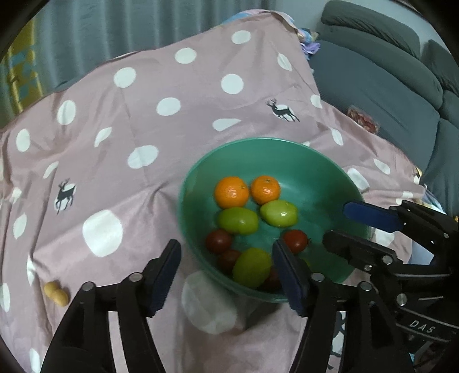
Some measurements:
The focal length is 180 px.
Query: The camera defines the axes x right, y down, z forward. What's the position of the green apple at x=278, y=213 relative to it in millimeters?
Result: (62, 21, 212)
